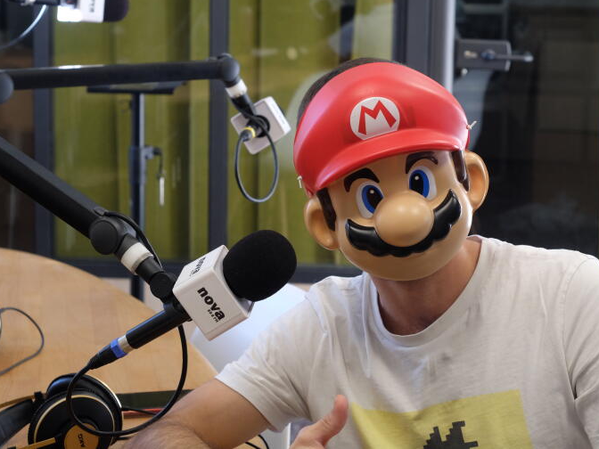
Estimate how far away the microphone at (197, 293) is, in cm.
106.7
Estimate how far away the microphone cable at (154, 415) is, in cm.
108.5
